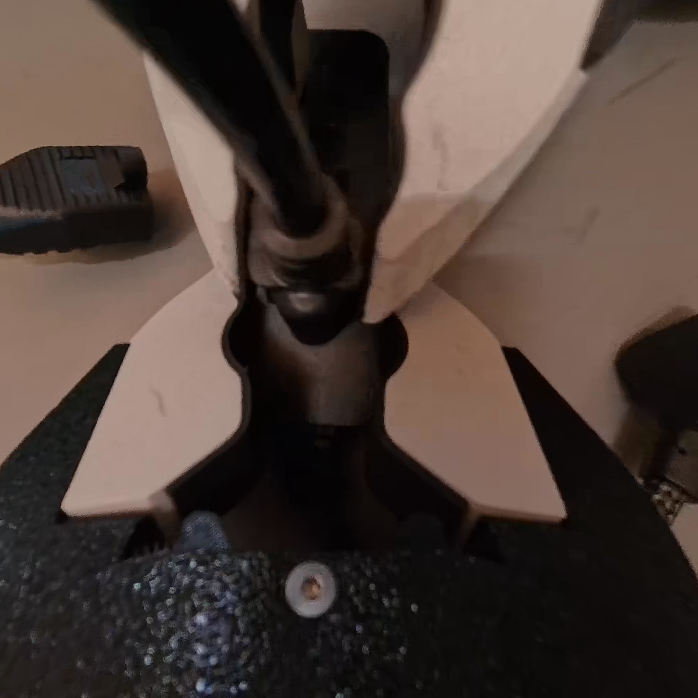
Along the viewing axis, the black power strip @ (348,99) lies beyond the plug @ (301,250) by 5 centimetres.
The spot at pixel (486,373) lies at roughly 9 centimetres from the camera.
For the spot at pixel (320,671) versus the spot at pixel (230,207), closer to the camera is the spot at pixel (320,671).
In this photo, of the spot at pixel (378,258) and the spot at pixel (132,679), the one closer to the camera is the spot at pixel (132,679).
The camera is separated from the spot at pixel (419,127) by 6 centimetres.
